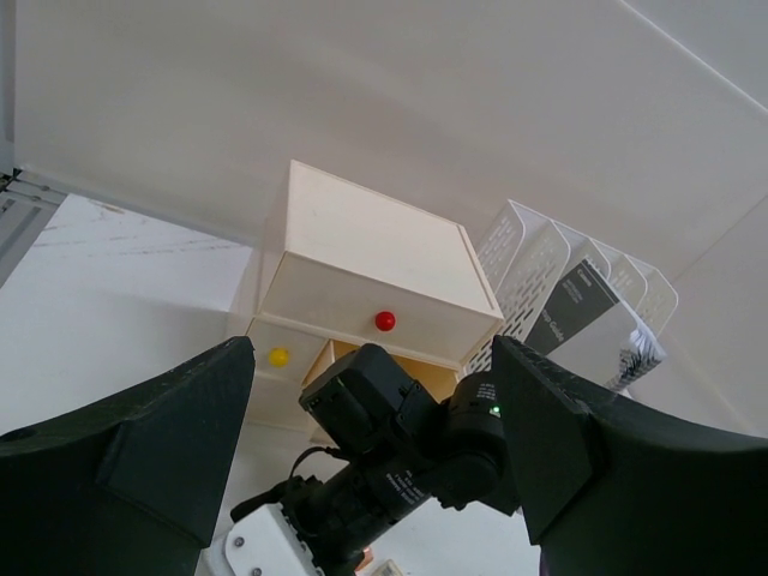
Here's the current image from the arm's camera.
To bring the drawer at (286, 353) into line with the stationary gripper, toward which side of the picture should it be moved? Right.
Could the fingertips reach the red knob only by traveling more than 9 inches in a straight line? Yes.
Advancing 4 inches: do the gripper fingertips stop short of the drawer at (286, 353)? Yes.
